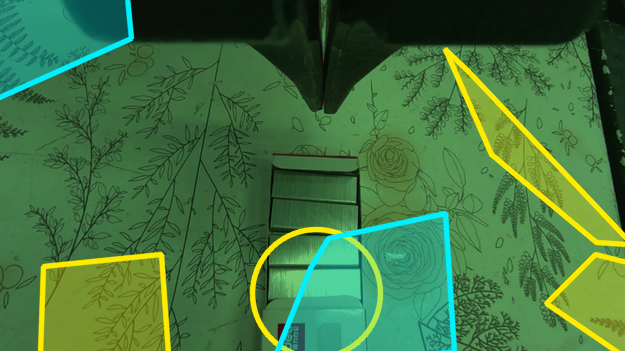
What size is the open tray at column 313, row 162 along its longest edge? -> About 5.6 cm.
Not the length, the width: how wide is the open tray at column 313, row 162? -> About 3.7 cm.
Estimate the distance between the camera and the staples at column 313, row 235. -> About 14.6 cm.
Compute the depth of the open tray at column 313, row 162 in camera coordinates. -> About 15.5 cm.
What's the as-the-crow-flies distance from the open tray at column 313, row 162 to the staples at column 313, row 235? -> About 3.1 cm.
